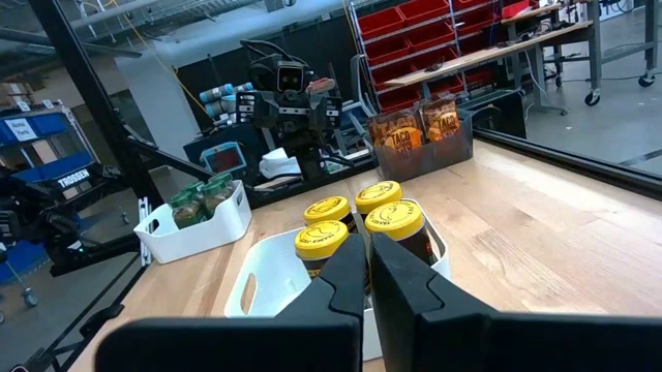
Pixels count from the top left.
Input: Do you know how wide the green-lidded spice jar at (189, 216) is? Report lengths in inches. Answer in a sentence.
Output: My estimate is 2.0 inches.
